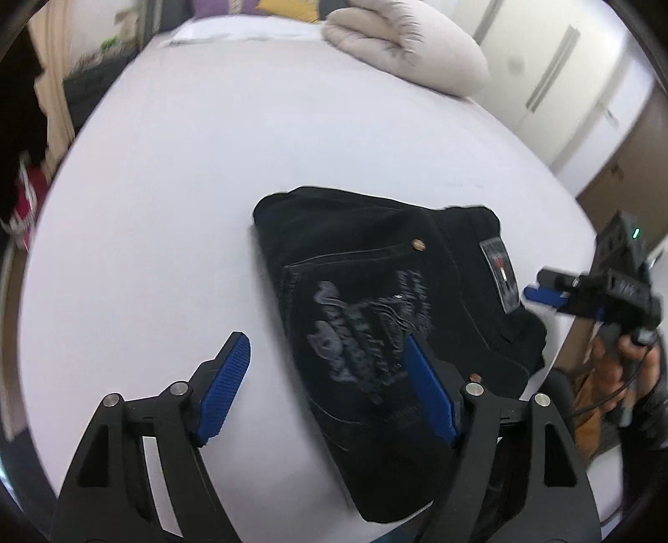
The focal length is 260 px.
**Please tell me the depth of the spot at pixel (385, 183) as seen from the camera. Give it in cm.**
~32.8 cm

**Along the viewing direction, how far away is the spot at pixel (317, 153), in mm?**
~327 mm

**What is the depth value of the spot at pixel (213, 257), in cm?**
~20.9 cm

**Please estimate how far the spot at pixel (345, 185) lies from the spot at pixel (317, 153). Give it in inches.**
~2.8 in

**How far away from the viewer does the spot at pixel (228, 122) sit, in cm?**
~33.0 cm

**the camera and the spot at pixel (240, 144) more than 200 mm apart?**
Yep

